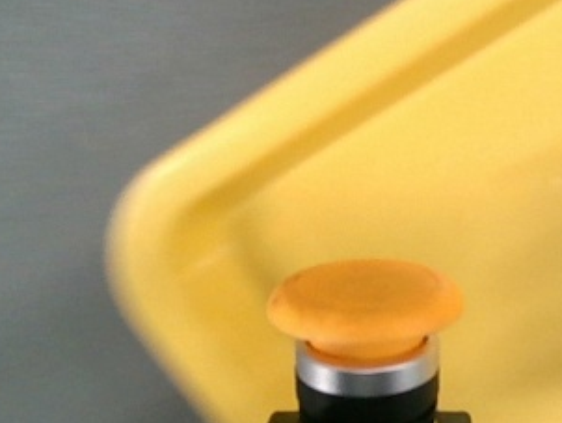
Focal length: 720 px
how about the yellow tray at 200,177, is it farther than 0.092m from the camera
(yes/no)
Yes.
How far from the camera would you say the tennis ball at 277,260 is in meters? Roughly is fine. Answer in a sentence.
The camera can't see the tennis ball from here.
